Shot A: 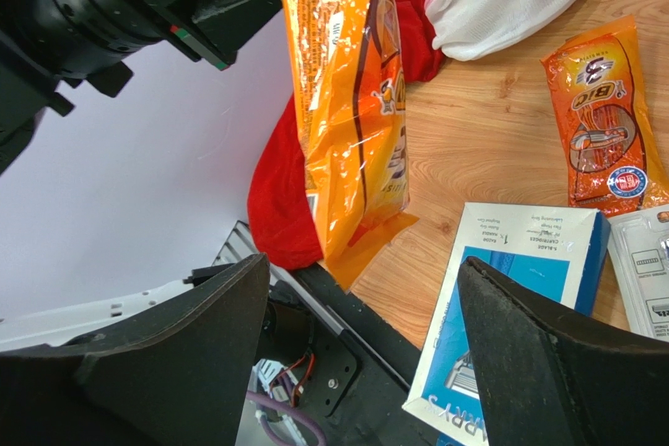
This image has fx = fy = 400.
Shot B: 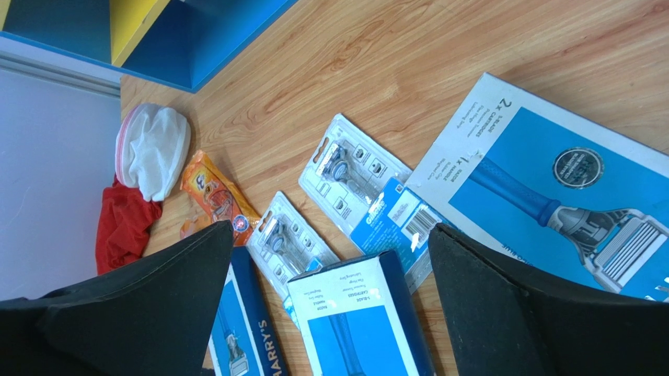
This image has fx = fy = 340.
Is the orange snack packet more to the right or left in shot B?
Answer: left
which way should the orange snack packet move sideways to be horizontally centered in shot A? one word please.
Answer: left
